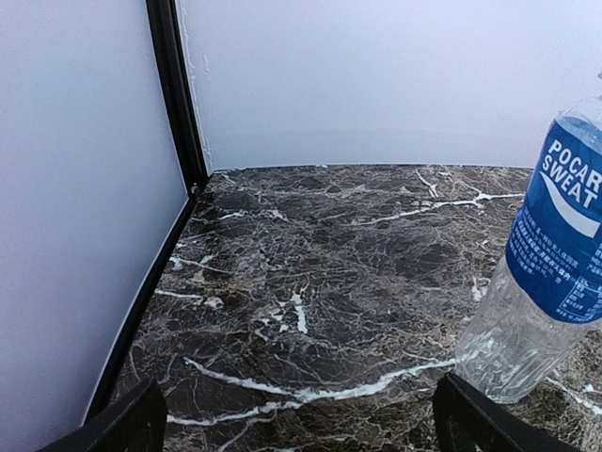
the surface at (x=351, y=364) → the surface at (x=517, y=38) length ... 19 inches
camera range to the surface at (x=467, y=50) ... 14 inches
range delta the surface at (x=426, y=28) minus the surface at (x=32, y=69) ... 7 inches
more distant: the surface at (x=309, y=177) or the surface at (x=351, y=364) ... The surface at (x=309, y=177)
